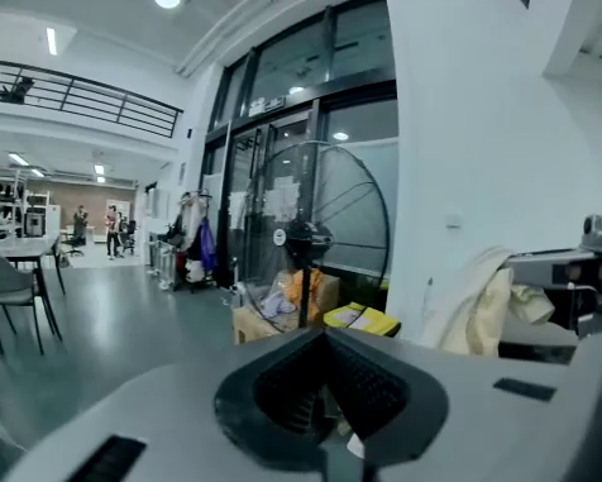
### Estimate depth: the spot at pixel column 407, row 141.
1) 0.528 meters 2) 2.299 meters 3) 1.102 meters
3

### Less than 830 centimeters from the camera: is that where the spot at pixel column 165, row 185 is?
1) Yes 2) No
1

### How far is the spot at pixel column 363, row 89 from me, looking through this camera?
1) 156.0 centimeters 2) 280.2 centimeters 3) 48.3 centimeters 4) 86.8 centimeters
1

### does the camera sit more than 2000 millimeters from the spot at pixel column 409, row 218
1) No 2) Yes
1

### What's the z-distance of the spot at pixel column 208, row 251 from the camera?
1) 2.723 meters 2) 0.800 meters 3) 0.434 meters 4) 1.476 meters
1

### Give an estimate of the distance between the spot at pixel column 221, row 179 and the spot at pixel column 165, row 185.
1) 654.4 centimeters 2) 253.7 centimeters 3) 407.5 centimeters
2

